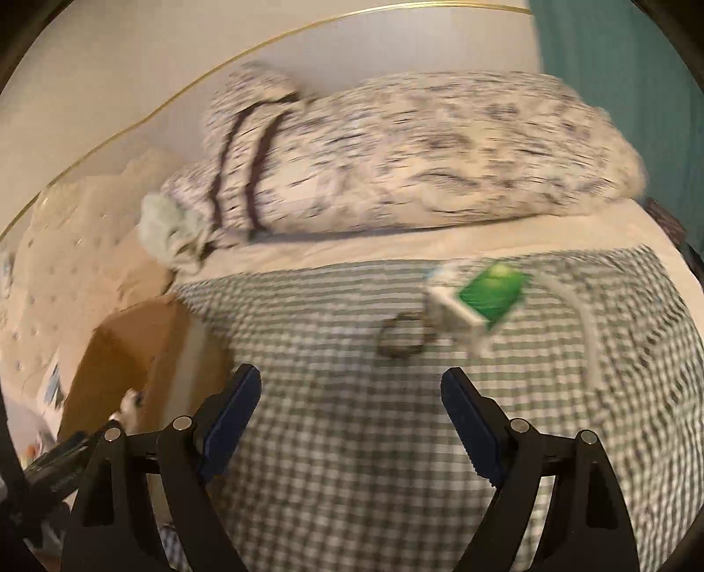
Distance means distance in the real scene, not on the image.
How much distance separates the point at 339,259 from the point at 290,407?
28.7cm

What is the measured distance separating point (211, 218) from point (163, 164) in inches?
48.94

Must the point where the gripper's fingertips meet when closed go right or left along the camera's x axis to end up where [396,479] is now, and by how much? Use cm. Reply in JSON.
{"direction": "right", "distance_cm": 4.3}

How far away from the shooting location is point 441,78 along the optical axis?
49.5cm

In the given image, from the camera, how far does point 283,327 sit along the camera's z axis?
0.407m

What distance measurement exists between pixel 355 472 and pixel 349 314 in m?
0.221

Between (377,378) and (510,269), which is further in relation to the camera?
(377,378)

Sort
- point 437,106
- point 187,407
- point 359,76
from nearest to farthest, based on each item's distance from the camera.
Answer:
1. point 187,407
2. point 437,106
3. point 359,76

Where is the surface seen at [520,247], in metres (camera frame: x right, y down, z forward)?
(0.292, -0.084, 0.402)

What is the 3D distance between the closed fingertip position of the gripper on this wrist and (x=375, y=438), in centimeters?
17.6

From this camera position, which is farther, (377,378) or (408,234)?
(408,234)

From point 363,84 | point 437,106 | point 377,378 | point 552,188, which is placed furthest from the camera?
point 363,84

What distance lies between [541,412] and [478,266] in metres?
0.185

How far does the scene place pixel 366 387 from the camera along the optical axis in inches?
12.14

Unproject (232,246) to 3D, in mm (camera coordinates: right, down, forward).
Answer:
(-319, -132, 666)

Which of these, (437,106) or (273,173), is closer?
(273,173)

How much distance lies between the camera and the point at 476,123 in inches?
17.52

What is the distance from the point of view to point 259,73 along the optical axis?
65.9cm

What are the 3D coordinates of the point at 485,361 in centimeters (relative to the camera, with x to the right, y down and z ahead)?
(15.9, 7.8, 28.9)

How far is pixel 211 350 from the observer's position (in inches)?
13.27

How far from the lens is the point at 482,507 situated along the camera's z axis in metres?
0.179

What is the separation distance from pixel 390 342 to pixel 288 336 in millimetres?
150

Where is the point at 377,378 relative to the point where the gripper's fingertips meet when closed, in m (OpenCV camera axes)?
(0.029, 0.063, 0.187)

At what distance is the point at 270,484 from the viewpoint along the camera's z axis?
246 millimetres

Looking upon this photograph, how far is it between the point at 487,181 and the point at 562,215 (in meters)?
0.204

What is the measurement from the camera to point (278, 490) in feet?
0.786

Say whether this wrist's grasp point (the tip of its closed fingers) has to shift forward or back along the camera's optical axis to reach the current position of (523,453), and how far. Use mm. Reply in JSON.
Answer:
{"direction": "back", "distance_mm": 73}
